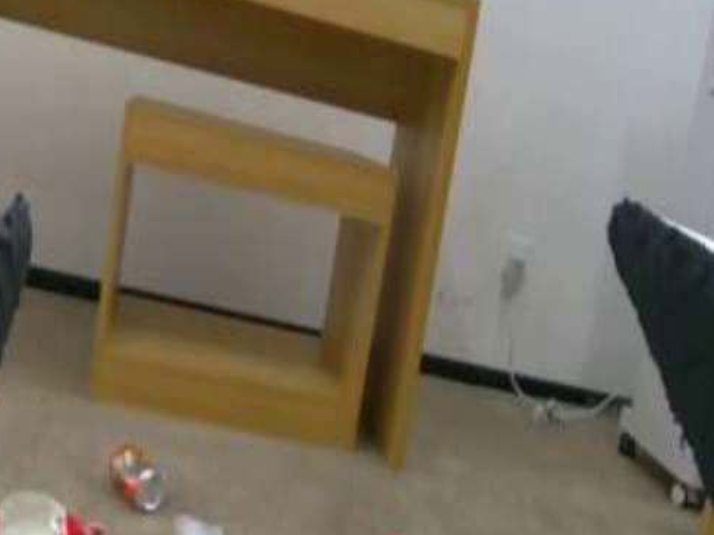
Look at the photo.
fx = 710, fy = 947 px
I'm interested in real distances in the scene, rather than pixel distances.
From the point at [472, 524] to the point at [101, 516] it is 72.8 cm.
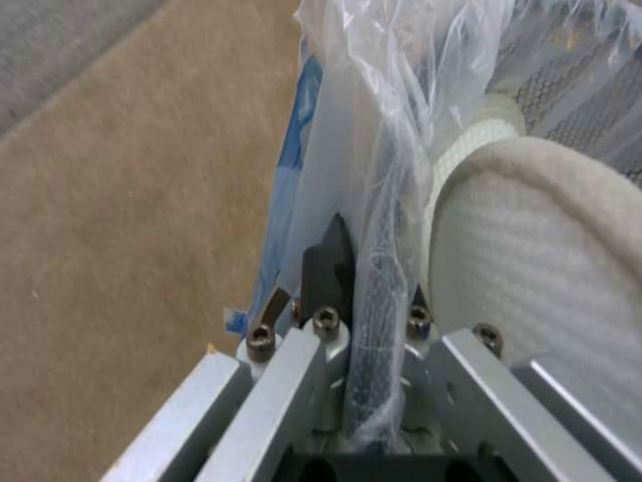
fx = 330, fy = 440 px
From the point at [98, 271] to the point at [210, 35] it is 41.7 cm.
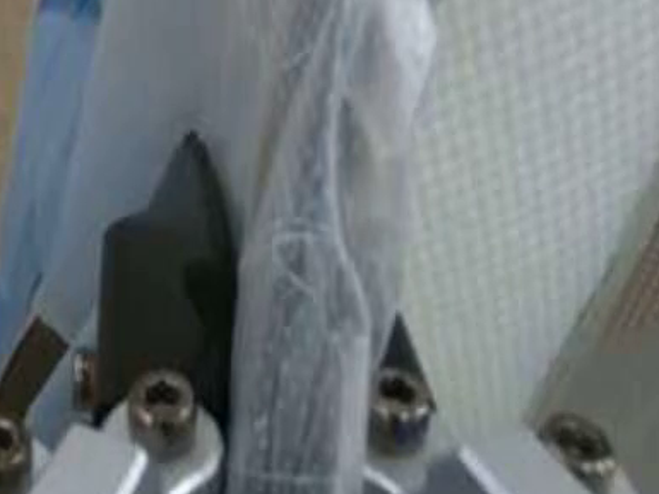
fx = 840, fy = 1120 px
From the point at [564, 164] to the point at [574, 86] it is 1.3 cm.
